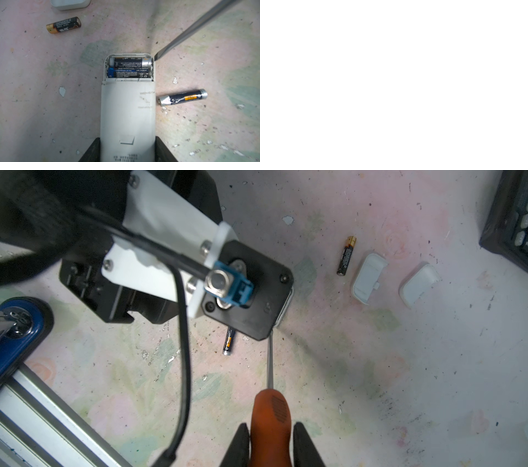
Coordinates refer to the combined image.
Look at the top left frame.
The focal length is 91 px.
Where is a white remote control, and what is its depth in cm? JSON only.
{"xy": [127, 112], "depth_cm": 8.5}
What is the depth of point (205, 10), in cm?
9.8
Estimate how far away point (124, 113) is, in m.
0.085
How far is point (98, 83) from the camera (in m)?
0.112
